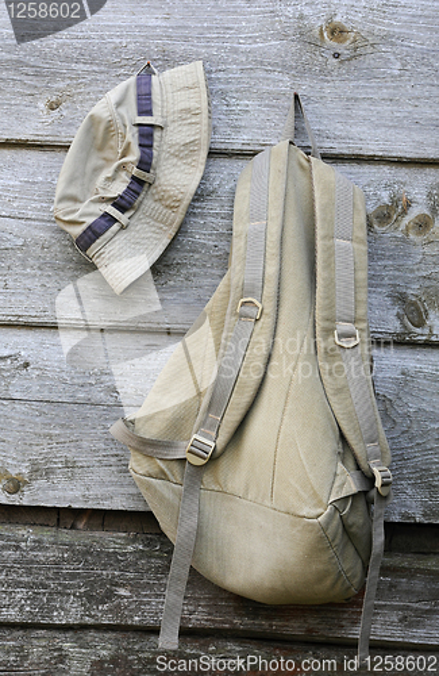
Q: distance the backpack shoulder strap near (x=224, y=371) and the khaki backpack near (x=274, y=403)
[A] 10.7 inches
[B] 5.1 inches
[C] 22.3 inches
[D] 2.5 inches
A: D
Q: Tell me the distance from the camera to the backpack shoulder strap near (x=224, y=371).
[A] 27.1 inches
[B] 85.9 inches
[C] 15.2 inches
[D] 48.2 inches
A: A
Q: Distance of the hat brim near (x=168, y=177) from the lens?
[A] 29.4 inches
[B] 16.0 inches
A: A
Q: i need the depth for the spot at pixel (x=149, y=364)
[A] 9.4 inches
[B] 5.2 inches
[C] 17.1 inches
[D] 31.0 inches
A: D
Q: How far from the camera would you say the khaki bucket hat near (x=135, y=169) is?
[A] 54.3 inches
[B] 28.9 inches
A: B
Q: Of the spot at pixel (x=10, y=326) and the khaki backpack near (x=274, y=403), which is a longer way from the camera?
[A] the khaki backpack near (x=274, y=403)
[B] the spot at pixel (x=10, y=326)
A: B
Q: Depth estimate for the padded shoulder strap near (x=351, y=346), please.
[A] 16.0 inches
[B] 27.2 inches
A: B
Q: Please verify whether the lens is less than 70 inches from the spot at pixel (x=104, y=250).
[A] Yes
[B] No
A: A
